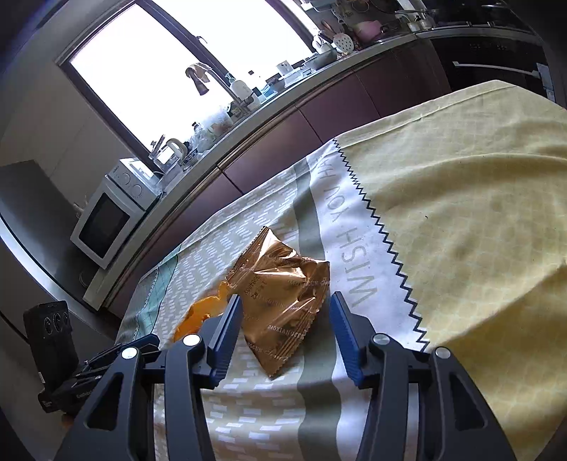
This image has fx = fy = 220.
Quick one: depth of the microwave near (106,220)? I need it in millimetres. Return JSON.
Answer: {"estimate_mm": 689}
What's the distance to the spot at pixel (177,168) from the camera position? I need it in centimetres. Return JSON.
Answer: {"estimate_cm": 80.8}
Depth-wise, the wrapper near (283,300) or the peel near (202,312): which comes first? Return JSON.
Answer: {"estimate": "wrapper"}
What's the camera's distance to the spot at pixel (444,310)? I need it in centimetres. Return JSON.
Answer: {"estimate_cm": 9.0}
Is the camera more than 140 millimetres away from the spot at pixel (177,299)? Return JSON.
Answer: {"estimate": true}
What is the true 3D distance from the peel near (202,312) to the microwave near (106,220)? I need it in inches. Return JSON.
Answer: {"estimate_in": 33.5}
